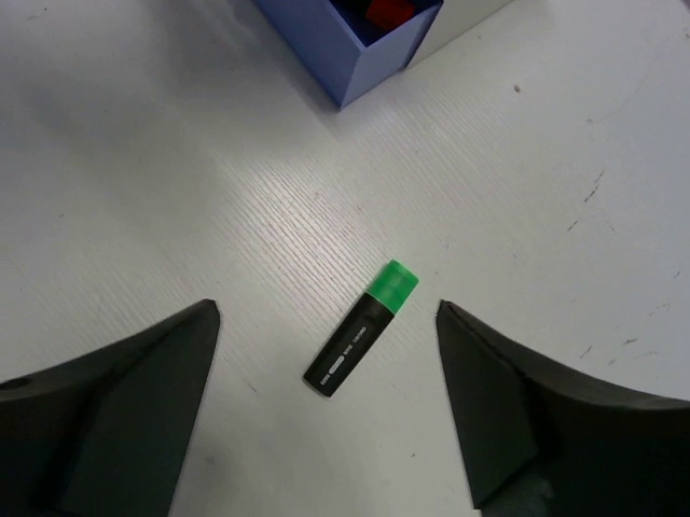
Q1. Could you work out the distance between the spot at (142, 427) and the spot at (522, 227)? I need it in centimeters.
A1. 32.0

Q2. Compared with the spot at (39, 377), is the spot at (568, 19) farther from the camera?
A2. yes

Q3. Is the spot at (142, 427) at a shallower depth than the spot at (522, 227)?
A3. yes

Q4. Tell me whether the spot at (581, 56) is closer to the camera than the spot at (5, 232).
A4. no

Q5. i need the depth for the spot at (542, 133)
I need it in centimeters.
A5. 36.1

Q6. I'm wondering how far the spot at (5, 232) is from the spot at (581, 56). I need it in centimeters.
A6. 48.1

